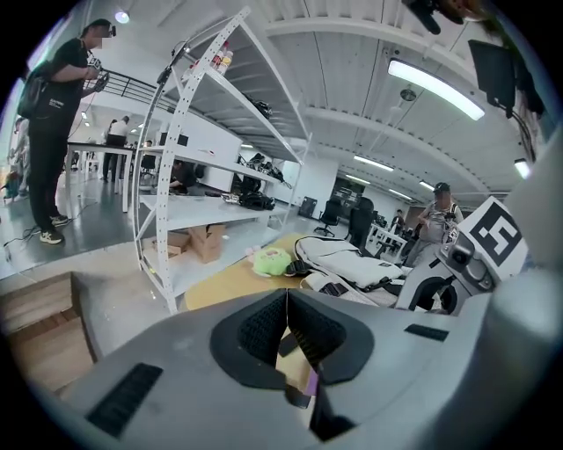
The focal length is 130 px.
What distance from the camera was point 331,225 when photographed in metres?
3.730

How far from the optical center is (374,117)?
1887 mm

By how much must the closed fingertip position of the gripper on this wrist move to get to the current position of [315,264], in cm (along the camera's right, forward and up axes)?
(7.6, 23.5, -5.5)

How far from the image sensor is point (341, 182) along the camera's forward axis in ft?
16.281

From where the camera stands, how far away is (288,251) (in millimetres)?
496

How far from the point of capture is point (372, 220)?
4.529 feet

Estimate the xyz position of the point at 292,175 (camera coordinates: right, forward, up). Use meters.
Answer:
(0.367, 5.700, 2.205)

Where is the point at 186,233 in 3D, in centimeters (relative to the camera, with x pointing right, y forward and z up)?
(-94.7, 111.8, -8.2)

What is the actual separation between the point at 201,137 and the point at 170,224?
16.751 feet

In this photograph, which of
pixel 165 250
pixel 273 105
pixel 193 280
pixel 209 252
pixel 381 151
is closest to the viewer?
pixel 165 250

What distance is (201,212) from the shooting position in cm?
83.3

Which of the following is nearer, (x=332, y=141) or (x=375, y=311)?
(x=375, y=311)

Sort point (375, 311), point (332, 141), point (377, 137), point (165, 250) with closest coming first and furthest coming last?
point (375, 311), point (165, 250), point (377, 137), point (332, 141)

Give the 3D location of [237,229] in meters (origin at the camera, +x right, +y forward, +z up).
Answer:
(-0.713, 1.955, -0.075)

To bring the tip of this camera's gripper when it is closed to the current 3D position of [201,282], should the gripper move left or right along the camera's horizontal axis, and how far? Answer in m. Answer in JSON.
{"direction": "left", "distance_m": 0.187}

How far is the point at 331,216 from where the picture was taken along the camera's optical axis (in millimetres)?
3955

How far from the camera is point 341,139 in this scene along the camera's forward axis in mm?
3299

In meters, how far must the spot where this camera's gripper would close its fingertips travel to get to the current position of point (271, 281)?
0.230

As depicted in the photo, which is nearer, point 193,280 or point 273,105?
point 193,280

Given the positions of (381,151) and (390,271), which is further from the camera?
(381,151)

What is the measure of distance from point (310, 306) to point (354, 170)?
5837 millimetres

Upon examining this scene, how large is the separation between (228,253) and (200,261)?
32.3 cm

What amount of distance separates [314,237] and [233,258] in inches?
40.27

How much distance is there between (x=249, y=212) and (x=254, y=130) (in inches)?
32.36

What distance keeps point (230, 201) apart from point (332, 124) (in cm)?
318.9

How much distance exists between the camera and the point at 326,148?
13.729 ft

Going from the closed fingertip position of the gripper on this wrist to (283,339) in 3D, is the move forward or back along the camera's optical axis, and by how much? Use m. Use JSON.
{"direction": "forward", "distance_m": 0.065}
